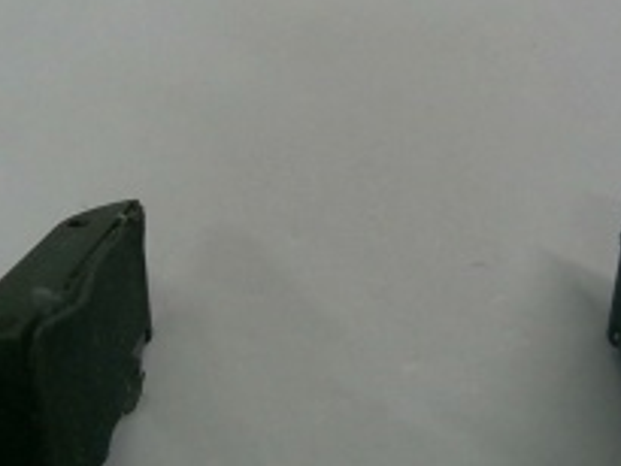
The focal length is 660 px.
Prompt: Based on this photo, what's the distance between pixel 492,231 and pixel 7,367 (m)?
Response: 0.099 m

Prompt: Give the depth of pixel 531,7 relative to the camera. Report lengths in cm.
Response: 15.7 cm

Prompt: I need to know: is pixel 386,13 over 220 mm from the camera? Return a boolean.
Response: False

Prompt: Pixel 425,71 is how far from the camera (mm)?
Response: 150 mm

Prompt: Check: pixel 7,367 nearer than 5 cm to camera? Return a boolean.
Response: False

